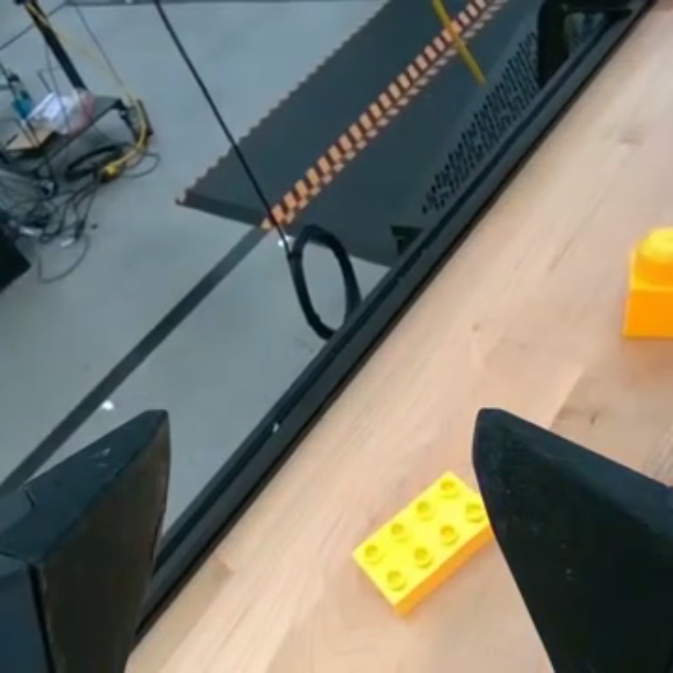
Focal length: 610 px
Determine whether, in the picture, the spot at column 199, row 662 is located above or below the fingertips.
The spot at column 199, row 662 appears below the fingertips in the picture.
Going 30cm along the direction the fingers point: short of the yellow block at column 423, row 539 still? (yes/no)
No.
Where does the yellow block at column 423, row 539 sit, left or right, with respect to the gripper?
The answer is right.
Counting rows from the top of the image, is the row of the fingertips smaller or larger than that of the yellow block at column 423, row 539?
The row number is smaller for the fingertips.
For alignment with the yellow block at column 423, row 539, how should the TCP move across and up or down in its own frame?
Move 6.3cm to the right and 12.6cm down.
